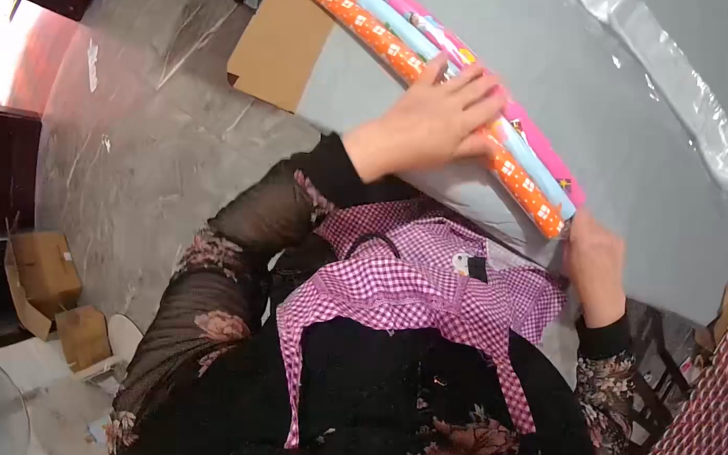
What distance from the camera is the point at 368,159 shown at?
29.9 centimetres

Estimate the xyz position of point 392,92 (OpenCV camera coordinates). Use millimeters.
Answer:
(34, -164, 369)

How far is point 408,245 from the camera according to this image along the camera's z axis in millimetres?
403

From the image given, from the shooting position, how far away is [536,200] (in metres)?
0.322

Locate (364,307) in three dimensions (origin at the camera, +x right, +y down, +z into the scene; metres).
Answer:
(0.000, 0.067, 0.267)

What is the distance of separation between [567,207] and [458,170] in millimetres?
142

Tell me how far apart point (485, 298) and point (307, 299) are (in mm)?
172

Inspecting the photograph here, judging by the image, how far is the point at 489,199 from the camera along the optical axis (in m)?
0.380

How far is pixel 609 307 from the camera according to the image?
10.96 inches

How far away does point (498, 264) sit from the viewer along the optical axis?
0.433 metres

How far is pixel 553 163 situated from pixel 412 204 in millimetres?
221

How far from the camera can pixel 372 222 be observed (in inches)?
17.89

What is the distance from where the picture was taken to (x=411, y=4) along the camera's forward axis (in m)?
0.339

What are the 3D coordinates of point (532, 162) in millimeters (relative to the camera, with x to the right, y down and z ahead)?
(190, -70, 326)

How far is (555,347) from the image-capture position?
77.5cm
